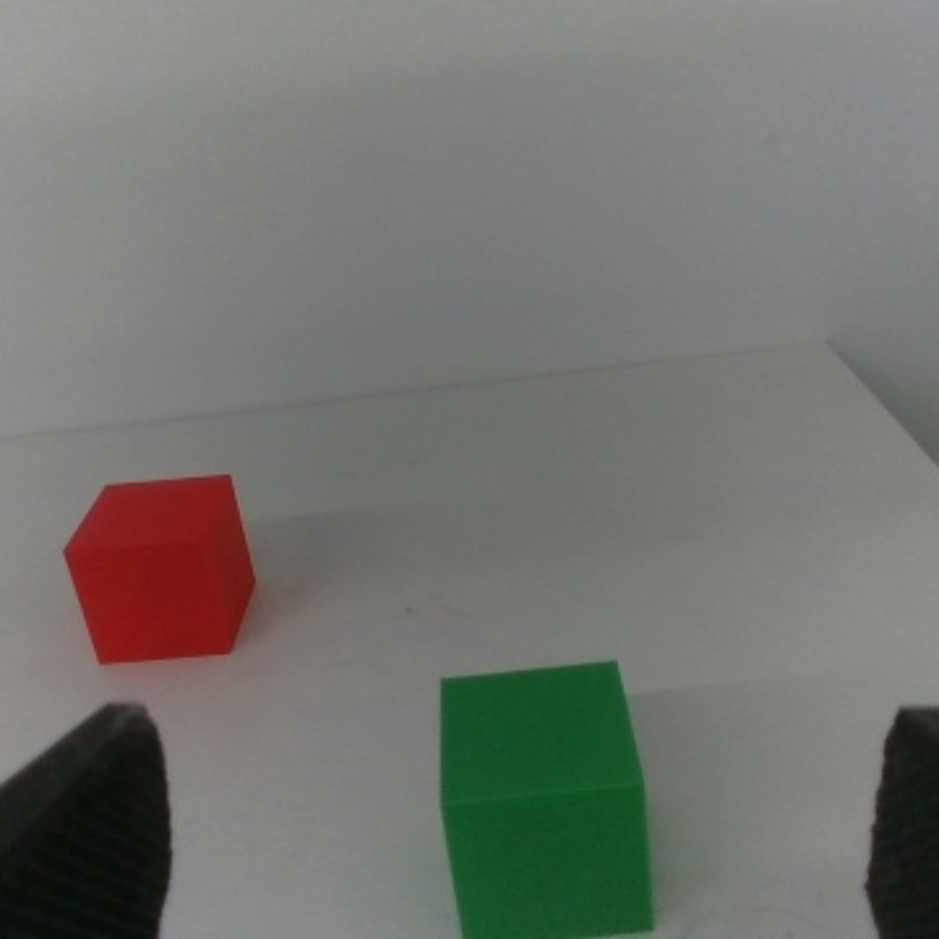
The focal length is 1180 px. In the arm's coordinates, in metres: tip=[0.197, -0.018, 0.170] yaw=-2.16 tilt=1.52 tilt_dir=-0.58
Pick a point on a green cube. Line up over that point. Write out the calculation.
Green cube: at (541, 765)
Spot straight below the gripper: below the image
Gap right in the image ≈ 0.000 m
Gap up in the image ≈ 0.136 m
Image right, in the arm's axes = (cos(yaw), sin(yaw)) = (cos(-2.16), sin(-2.16)) = (-0.556, -0.831)
Image up, in the arm's axes = (-sin(yaw), cos(yaw)) = (0.831, -0.556)
Move = gap right · image right + gap up · image up = 0.000 · (-0.556, -0.831) + 0.136 · (0.831, -0.556) = (0.113, -0.076) m
Target = tip + move = (0.197, -0.018) + (0.113, -0.076) = (0.310, -0.094) m
Length of the move = √(0.113² + (-0.076)²) = 0.136 m
Lined up before moving (within 0.02 m)? 0.136 ≥ 0.02, so no
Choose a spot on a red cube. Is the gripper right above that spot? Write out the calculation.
Red cube: at (157, 546)
Spot straight below the gripper: below the image
Gap right in the image ≈ -0.127 m
Gap up in the image ≈ 0.272 m
Image right, in the arm's axes = (cos(yaw), sin(yaw)) = (cos(-2.16), sin(-2.16)) = (-0.556, -0.831)
Image up, in the arm's axes = (-sin(yaw), cos(yaw)) = (0.831, -0.556)
Move = gap right · image right + gap up · image up = -0.127 · (-0.556, -0.831) + 0.272 · (0.831, -0.556) = (0.297, -0.046) m
Target = tip + move = (0.197, -0.018) + (0.297, -0.046) = (0.494, -0.064) m
Length of the move = √(0.297² + (-0.046)²) = 0.301 m
Lined up (within 0.02 m)? 0.301 ≥ 0.02, so no
